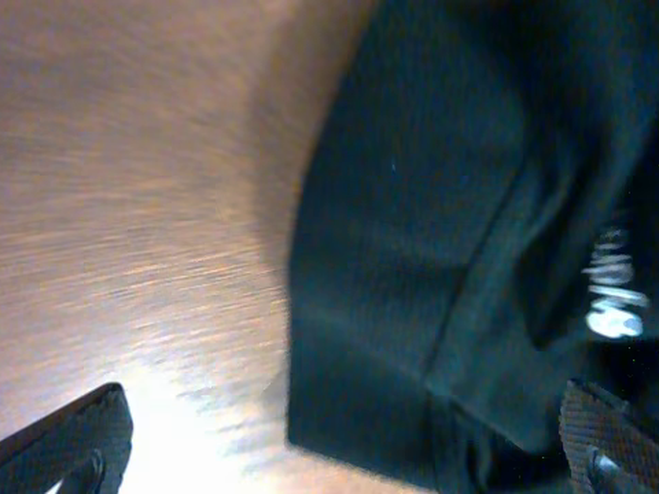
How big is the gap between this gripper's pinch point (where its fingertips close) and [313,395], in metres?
0.092

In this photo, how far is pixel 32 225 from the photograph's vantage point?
6.49 inches

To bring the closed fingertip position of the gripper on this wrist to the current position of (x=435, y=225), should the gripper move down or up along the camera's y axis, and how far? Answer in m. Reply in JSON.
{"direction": "up", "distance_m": 0.042}

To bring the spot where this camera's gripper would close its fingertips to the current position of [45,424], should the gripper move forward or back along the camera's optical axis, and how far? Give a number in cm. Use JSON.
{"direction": "back", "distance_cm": 2.0}

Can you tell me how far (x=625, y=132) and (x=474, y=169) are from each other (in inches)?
2.16

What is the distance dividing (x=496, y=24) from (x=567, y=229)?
7.8 cm

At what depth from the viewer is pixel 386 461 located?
0.613 feet

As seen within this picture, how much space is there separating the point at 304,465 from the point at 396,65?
0.543 ft

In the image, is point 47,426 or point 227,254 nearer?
point 47,426

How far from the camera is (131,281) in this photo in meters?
0.171

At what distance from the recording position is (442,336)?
0.561 feet

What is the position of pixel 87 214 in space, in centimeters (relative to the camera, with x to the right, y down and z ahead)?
(-8.7, -1.2, 16.4)

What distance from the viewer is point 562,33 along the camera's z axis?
0.147m

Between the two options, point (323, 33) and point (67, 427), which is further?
point (323, 33)

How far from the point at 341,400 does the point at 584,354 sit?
0.099 meters

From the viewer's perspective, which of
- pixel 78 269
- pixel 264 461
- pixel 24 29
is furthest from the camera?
pixel 264 461

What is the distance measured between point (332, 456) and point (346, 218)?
10.1cm

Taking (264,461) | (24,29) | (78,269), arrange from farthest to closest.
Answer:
(264,461) → (78,269) → (24,29)

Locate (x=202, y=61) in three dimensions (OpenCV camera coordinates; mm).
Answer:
(-43, -63, 151)

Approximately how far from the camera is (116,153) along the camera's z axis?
15.9 centimetres

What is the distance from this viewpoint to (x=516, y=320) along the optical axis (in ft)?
0.559

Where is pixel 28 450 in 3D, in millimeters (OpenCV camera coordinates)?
(-45, 31, 68)

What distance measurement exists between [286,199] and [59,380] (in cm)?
11.7

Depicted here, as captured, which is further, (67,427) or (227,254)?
(227,254)

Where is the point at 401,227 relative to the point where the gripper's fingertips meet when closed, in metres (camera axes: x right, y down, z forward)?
(0.023, -0.041, 0.067)

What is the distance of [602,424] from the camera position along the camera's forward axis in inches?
3.08

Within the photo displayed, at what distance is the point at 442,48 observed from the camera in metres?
0.149
